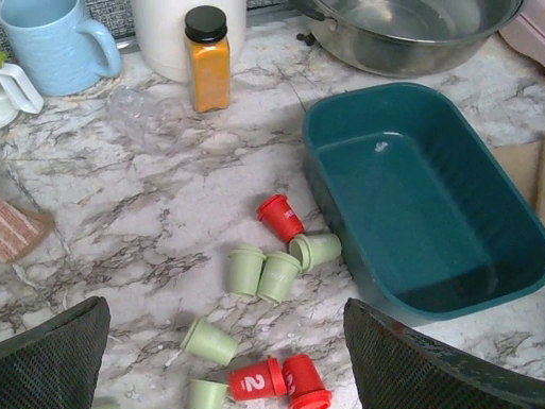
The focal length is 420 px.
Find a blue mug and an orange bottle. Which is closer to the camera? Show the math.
Blue mug: at (65, 50), depth ≈ 45.0 cm
Orange bottle: at (204, 21), depth ≈ 40.7 cm
Depths: 40.7 < 45.0
Closer to the camera: orange bottle
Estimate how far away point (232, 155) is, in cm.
46.7
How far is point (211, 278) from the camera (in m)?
0.400
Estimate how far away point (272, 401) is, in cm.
35.2
